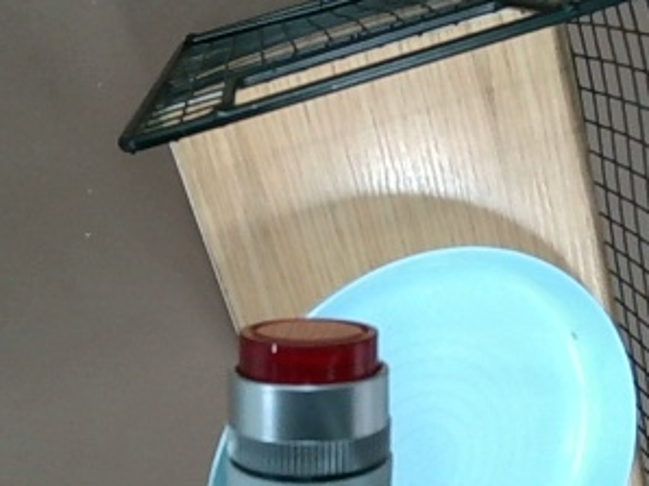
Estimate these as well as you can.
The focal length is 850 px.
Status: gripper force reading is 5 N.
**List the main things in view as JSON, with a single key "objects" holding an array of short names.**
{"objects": ["light blue plate", "silver cylinder with a red top", "wooden board or surface", "black wire rack", "black mesh", "brown background surface"]}

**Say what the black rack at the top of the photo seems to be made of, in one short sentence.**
It seems to be made of black-coated metal wire.

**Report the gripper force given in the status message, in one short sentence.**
The gripper force is 5 N.

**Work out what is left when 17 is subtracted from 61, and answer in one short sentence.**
Subtracting 17 from 61 leaves 44.

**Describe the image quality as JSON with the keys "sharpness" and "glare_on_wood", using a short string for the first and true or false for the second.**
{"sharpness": "slightly soft", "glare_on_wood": true}

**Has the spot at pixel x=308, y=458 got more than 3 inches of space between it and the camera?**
Yes.

